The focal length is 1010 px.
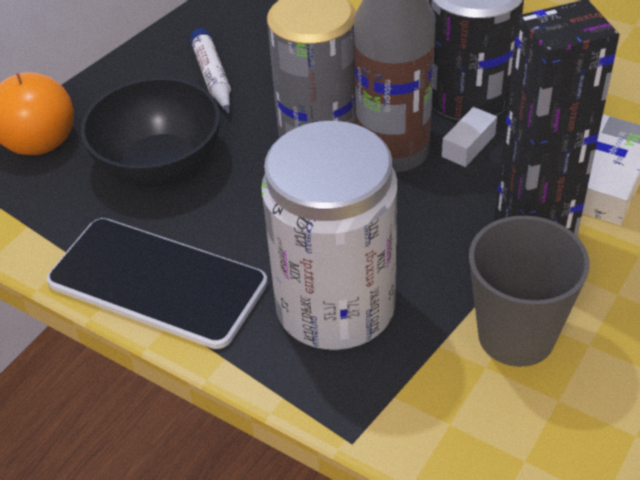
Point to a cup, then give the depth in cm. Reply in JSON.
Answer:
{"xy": [525, 273], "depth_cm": 67.9}

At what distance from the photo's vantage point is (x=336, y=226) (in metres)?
0.594

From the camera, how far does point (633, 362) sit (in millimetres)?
667

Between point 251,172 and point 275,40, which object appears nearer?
point 275,40

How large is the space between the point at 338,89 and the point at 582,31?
0.728ft

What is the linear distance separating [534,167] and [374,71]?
0.150 meters

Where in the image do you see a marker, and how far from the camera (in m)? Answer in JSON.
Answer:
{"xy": [211, 67], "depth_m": 0.874}

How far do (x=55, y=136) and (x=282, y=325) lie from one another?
26.0 cm

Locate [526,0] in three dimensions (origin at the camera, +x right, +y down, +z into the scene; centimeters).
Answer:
(19.5, -22.7, 95.4)

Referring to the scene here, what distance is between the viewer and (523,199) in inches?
26.47

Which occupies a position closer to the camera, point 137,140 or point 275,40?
point 275,40

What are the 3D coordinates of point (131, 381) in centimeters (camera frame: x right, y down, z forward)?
(-26.8, 20.1, 143.5)

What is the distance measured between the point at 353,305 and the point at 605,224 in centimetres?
22.6

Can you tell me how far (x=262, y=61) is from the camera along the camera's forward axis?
907 millimetres

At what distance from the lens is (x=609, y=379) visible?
2.160 ft

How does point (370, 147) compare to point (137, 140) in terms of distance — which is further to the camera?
point (137, 140)

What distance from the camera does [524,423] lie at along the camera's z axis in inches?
25.13

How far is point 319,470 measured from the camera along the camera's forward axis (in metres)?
0.650

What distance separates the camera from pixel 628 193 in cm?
73.4
